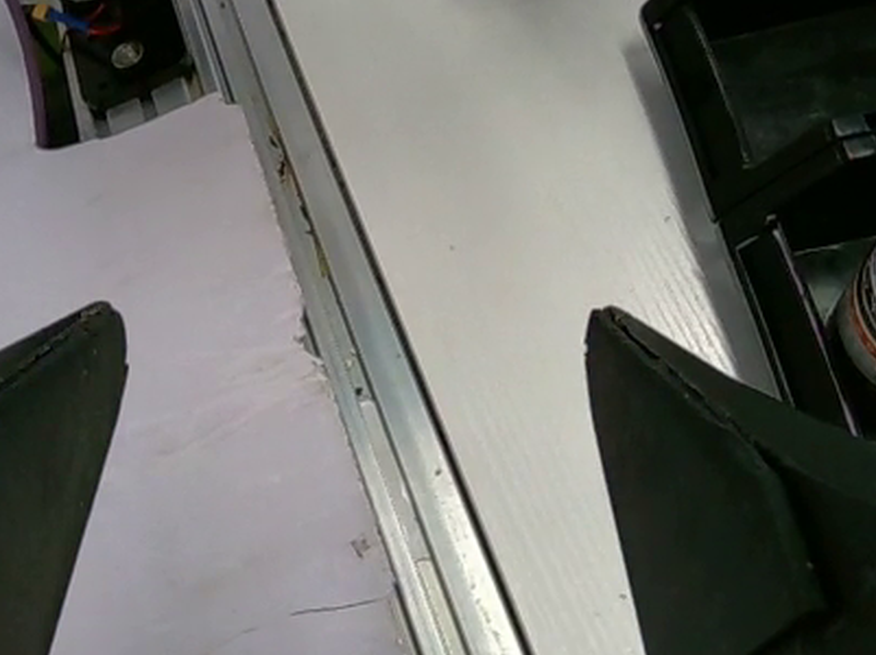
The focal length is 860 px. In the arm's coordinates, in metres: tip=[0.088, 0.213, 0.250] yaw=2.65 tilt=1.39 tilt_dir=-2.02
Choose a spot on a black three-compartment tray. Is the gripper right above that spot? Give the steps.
Black three-compartment tray: at (874, 44)
Spot straight below the gripper: (502, 535)
Offset right in the image ≈ 0.195 m
Offset up in the image ≈ 0.222 m
Image right, in the arm's axes = (cos(yaw), sin(yaw)) = (cos(2.65), sin(2.65)) = (-0.882, 0.472)
Image up, in the arm's axes = (-sin(yaw), cos(yaw)) = (-0.472, -0.882)
Move = offset right × image right + offset up × image up = 0.195 × (-0.882, 0.472) + 0.222 × (-0.472, -0.882) = (-0.277, -0.104) m
New position = tip + move = (0.088, 0.213) + (-0.277, -0.104) = (-0.189, 0.109) m
Length of the move = √((-0.277)² + (-0.104)²) = 0.296 m
Lined up (within 0.02 m)? 0.296 ≥ 0.02, so no
